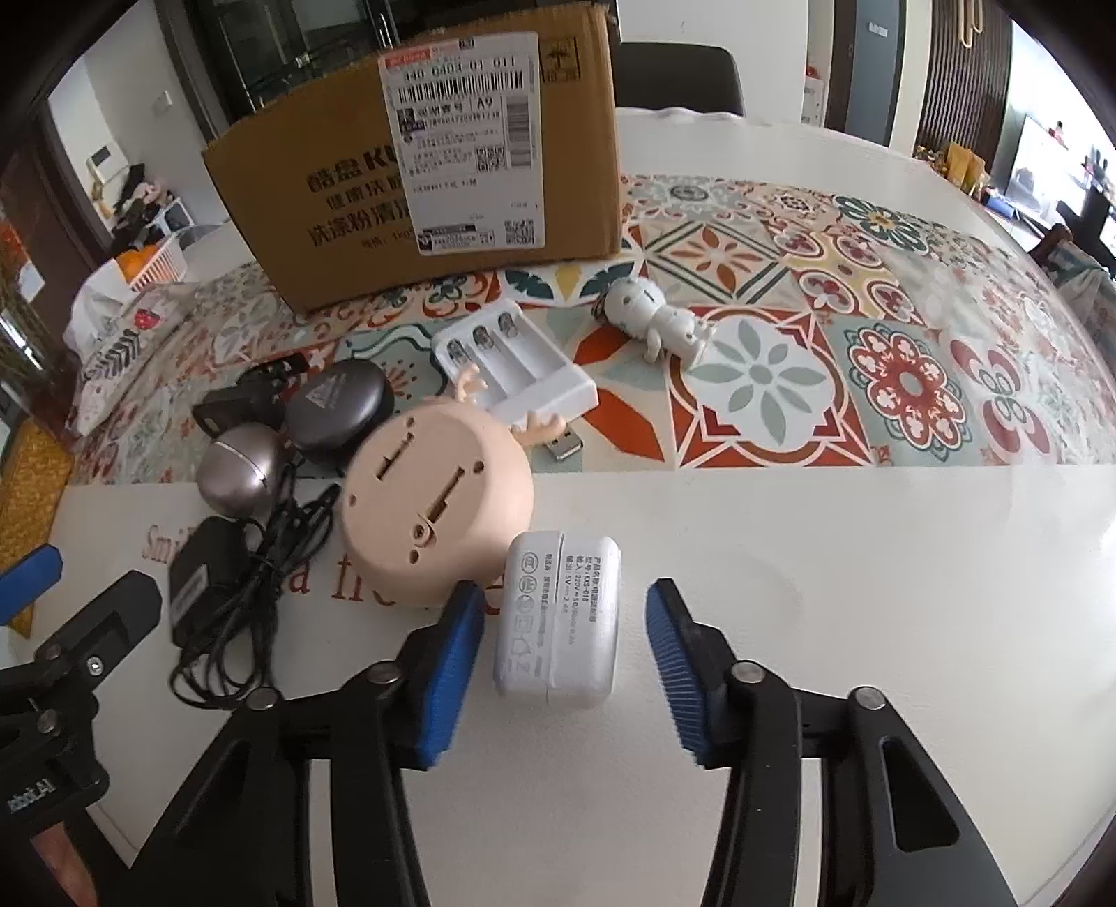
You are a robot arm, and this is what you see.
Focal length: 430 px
Please compare the white figurine and the white charger block @ (559, 615) and say which is nearer to the camera.

The white charger block.

depth of the cardboard box

17 cm.

Judging by the image, how wide do you think the white charger block @ (559, 615) is?

3 cm.

